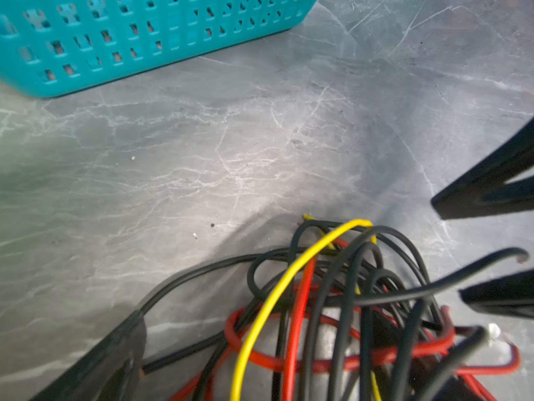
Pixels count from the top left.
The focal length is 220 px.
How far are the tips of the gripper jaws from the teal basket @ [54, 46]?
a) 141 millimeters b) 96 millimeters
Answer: a
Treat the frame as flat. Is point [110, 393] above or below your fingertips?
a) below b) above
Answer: a
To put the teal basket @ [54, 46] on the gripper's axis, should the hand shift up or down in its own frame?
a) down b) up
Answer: b
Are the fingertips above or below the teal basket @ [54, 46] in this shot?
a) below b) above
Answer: a
